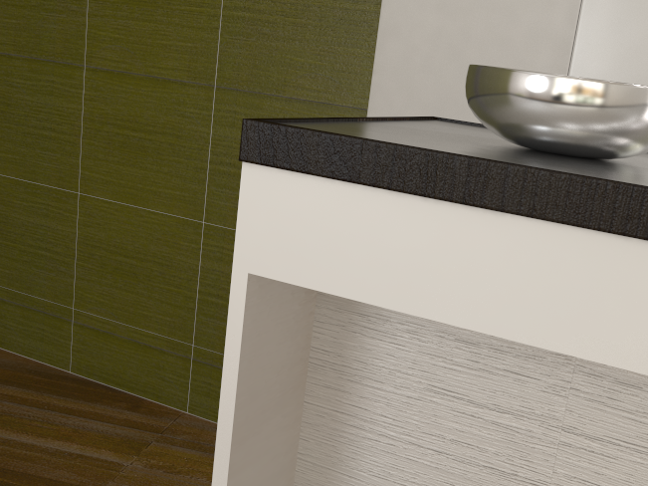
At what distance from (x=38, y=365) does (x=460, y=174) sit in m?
2.58

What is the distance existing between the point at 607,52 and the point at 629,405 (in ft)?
4.22

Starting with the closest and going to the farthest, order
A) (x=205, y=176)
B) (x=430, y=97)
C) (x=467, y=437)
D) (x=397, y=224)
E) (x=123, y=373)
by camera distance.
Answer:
(x=397, y=224)
(x=467, y=437)
(x=430, y=97)
(x=205, y=176)
(x=123, y=373)

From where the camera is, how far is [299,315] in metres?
1.30

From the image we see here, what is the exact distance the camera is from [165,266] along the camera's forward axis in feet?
9.57

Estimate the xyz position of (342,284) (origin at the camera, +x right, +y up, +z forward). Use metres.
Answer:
(0.02, -0.05, 1.08)

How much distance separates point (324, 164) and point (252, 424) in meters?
0.40

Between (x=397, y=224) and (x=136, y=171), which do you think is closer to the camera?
(x=397, y=224)

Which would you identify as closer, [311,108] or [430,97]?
[430,97]

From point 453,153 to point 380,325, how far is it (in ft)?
1.23

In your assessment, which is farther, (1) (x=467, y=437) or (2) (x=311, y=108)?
(2) (x=311, y=108)

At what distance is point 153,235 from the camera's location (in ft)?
9.59

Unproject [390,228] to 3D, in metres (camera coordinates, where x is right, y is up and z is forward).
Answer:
(0.08, 0.02, 1.04)

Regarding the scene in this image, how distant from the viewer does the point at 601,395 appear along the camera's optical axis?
1156 millimetres

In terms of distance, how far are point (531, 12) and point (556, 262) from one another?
1.46 meters

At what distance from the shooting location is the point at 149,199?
9.55 ft

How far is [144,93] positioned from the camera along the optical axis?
9.39 ft

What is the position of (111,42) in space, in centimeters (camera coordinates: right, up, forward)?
(-68, 64, 290)

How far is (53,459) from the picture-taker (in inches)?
99.8

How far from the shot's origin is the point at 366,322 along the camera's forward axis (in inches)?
51.4

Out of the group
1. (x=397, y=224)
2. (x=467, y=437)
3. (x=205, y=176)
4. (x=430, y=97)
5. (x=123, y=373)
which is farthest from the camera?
(x=123, y=373)

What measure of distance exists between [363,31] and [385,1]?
99mm

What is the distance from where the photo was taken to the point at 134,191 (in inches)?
116
